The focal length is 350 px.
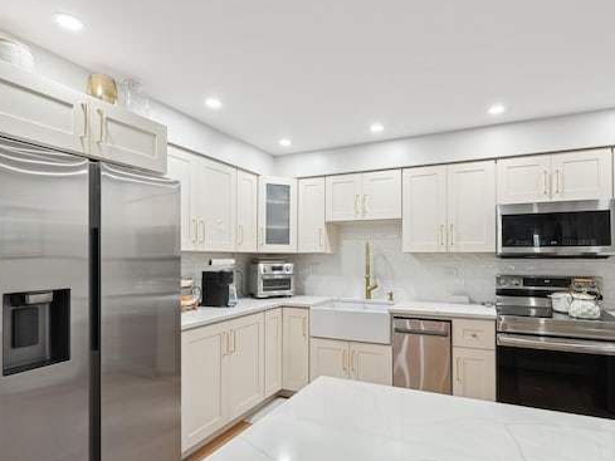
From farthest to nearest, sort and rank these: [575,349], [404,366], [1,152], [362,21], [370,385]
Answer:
[404,366] > [575,349] > [362,21] > [1,152] > [370,385]

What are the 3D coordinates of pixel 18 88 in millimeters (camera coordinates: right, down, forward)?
(-1218, -599, 1619)

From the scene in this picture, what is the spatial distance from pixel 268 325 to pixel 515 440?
258 cm

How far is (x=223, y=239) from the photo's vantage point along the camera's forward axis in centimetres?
316

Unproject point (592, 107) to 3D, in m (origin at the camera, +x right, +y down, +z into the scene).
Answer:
(2.16, -0.93, 2.55)

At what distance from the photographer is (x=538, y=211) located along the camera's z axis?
2698 millimetres

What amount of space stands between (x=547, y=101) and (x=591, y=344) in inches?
68.8

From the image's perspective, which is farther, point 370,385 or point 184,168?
point 184,168

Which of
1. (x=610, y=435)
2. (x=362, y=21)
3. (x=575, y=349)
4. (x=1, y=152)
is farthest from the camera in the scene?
(x=575, y=349)

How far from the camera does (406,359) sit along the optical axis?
284cm

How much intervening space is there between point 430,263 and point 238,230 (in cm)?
189

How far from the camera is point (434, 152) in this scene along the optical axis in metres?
3.20

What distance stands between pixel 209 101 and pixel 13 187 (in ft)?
4.89

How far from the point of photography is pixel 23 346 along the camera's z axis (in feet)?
4.86

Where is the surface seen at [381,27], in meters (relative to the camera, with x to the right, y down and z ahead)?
(0.37, -1.00, 1.75)

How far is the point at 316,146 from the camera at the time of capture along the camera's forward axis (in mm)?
3688

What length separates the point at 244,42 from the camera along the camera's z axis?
192 centimetres

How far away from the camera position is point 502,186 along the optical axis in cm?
290

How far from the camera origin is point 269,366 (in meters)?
3.19

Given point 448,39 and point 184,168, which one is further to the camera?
point 184,168

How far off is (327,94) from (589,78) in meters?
1.68

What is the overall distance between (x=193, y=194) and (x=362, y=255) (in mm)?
1837

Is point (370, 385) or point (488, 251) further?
point (488, 251)
